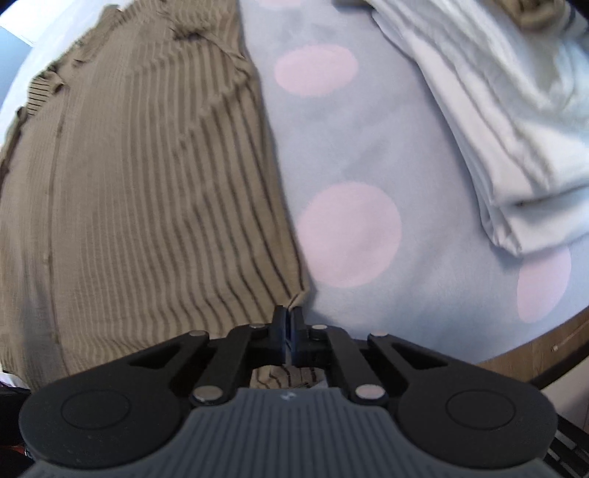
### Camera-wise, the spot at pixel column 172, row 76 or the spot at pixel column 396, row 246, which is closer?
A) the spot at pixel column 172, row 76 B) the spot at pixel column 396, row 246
B

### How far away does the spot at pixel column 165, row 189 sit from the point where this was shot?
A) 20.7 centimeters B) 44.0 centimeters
A

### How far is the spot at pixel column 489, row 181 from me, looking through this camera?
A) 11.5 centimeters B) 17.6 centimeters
A

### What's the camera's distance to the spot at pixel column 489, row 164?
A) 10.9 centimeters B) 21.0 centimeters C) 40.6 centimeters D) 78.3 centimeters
A

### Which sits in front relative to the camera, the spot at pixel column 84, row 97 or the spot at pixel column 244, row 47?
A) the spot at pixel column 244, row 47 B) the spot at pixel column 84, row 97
A

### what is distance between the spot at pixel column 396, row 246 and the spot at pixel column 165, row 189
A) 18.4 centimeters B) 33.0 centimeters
A

